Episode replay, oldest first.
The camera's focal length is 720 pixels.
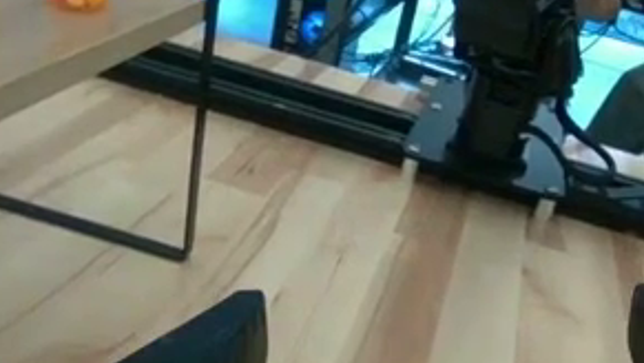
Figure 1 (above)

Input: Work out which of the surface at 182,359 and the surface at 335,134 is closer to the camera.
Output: surface at 182,359
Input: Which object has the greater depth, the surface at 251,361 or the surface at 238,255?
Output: surface at 238,255
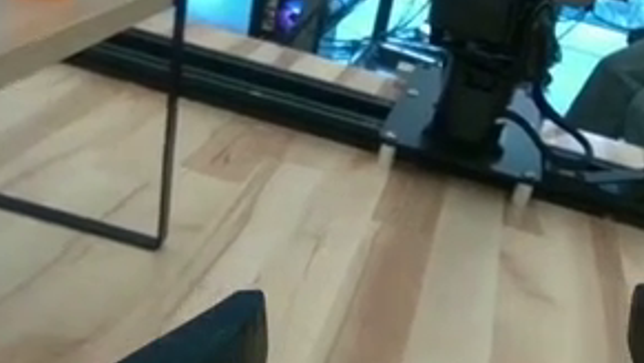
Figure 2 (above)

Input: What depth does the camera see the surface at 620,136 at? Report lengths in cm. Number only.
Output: 191.3
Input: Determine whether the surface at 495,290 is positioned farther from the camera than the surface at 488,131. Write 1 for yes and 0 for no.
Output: 0
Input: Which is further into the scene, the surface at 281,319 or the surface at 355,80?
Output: surface at 355,80
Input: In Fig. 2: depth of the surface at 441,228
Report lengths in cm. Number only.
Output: 47.6
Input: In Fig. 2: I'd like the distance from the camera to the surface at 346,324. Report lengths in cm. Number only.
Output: 37.0
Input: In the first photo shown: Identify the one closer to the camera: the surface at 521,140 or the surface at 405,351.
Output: surface at 405,351
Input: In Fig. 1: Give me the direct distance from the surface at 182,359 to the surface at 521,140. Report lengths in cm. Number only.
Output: 50.1
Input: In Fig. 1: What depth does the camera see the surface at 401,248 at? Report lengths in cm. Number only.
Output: 45.6
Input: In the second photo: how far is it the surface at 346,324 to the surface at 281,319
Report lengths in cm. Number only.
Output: 3.3
